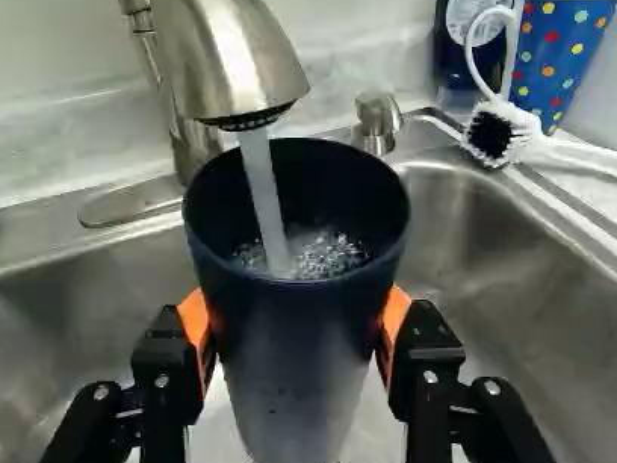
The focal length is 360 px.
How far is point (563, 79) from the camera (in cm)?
35.2
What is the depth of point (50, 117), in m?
0.380
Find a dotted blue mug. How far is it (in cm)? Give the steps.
Pixel: (558, 18)
Edges: (487, 9), (590, 60)
Apparent span = √((590 − 487)² + (60 − 9)²) = 115 px
True span ≈ 10.8 cm
Distance from the camera = focal length × true span ÷ apparent span = 360 × 10.8 ÷ 115 = 33.8 cm
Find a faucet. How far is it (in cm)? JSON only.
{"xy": [220, 59], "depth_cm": 12.8}
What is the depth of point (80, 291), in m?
0.357
